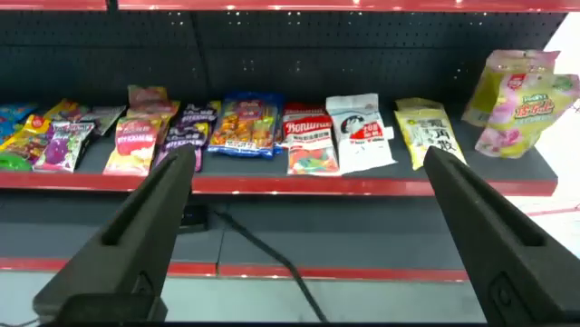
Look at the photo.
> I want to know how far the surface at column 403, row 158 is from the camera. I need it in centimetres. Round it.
about 71 centimetres
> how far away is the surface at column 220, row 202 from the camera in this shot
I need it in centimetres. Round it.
about 109 centimetres
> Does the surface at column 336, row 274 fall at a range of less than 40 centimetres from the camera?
no
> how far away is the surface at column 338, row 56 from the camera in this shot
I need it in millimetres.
about 765 millimetres
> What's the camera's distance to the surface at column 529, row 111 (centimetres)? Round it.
about 65 centimetres
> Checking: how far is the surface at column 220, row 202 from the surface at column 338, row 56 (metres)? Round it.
about 0.64 metres
